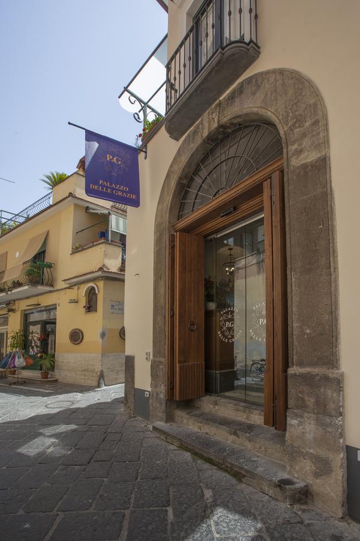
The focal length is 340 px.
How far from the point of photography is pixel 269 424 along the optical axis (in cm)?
343

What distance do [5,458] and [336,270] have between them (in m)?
4.26

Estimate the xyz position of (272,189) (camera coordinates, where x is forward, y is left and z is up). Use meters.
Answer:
(3.73, -1.03, 0.90)

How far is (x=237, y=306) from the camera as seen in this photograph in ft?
17.5

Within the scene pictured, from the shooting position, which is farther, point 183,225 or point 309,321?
point 183,225

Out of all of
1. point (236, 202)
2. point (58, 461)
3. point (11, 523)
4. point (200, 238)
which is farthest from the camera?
point (200, 238)

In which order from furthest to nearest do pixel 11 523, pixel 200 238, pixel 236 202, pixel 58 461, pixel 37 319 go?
pixel 37 319 → pixel 200 238 → pixel 236 202 → pixel 58 461 → pixel 11 523

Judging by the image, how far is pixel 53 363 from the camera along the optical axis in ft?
40.4

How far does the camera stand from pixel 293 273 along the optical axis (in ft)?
10.5

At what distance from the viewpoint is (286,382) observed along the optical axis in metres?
3.33

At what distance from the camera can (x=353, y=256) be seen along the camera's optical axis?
2.79m

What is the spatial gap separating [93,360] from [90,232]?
4860mm

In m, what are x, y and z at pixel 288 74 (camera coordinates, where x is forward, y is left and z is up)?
(3.62, -1.17, 2.11)

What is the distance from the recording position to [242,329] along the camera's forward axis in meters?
5.21

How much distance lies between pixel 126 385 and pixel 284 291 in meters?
4.12

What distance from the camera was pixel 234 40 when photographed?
13.2 feet

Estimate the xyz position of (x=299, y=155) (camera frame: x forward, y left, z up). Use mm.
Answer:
(3311, -1171, 1124)

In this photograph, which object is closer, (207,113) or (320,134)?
(320,134)

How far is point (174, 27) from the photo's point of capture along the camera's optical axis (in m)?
6.56

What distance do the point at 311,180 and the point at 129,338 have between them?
181 inches

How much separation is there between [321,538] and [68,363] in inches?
411

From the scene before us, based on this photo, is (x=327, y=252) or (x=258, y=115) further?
(x=258, y=115)

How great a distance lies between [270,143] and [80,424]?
5.20m
